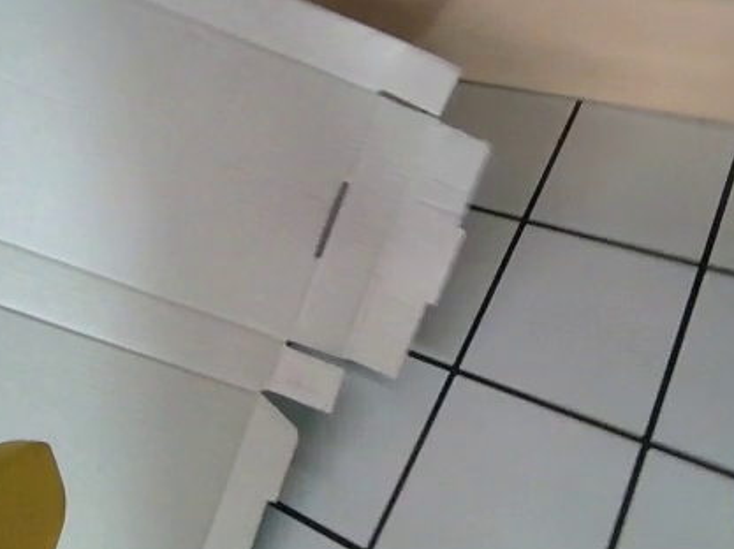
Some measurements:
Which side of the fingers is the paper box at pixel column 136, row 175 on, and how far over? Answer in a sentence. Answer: I need to move sideways to line up with the paper box at pixel column 136, row 175, and the move is 11.8 cm left.
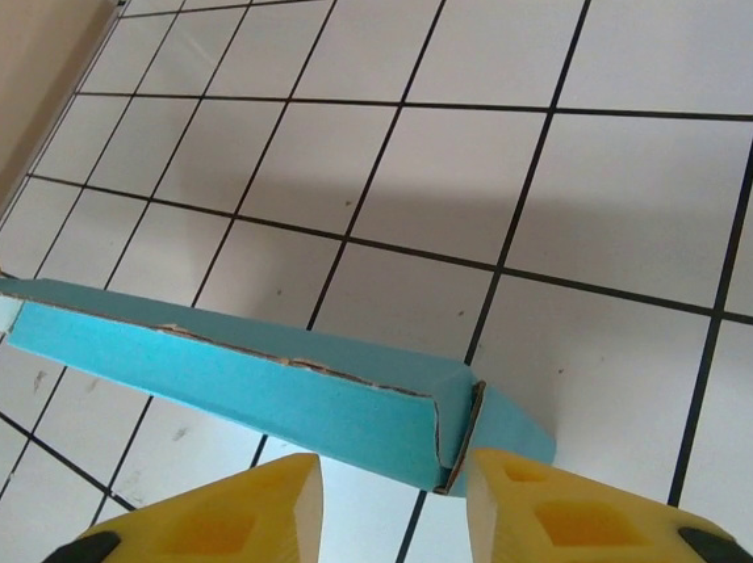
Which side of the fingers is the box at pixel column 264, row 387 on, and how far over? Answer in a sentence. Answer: I need to move sideways to line up with the box at pixel column 264, row 387, and the move is 3.4 cm left.
